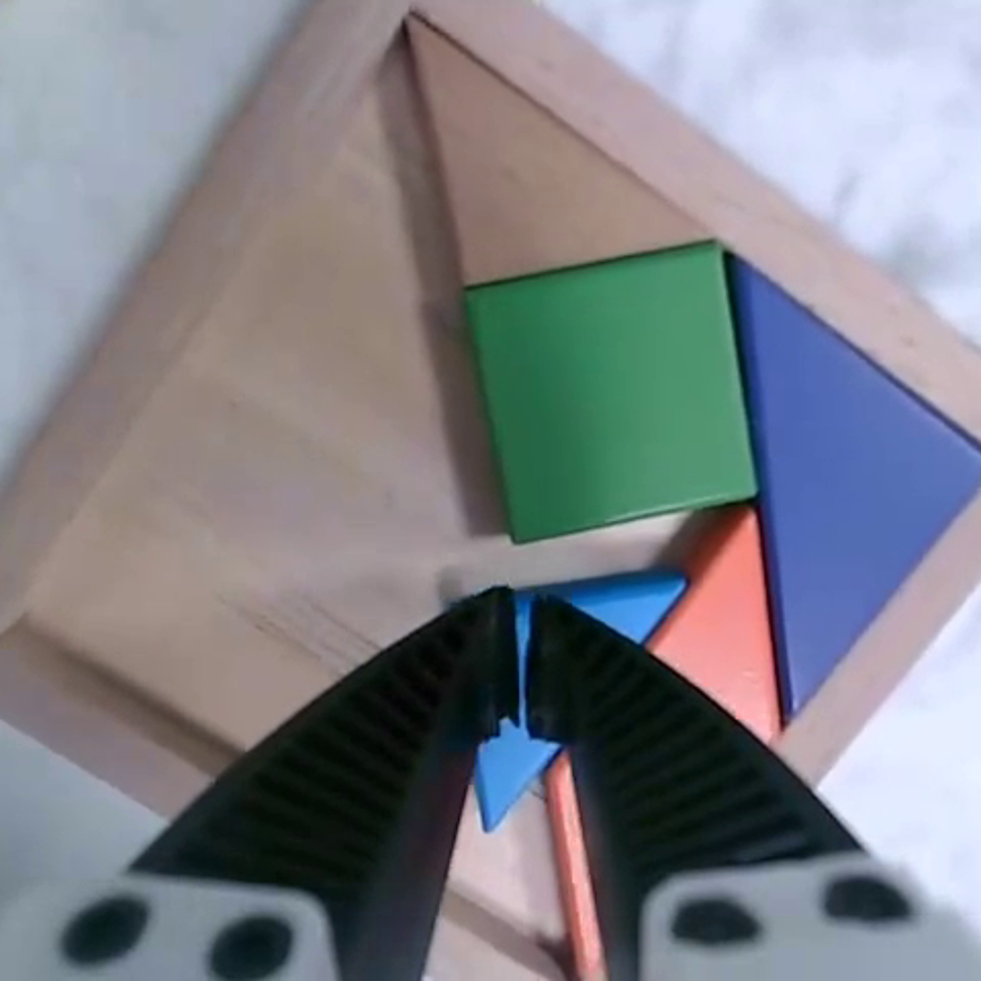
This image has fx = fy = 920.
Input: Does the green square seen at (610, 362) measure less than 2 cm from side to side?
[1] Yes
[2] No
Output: 2
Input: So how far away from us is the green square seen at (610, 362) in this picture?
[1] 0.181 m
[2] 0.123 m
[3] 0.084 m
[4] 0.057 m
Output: 2
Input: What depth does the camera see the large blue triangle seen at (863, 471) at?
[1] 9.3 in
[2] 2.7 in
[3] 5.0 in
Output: 3
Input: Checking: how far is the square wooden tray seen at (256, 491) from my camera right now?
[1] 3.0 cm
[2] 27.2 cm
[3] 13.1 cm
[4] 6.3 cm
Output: 3
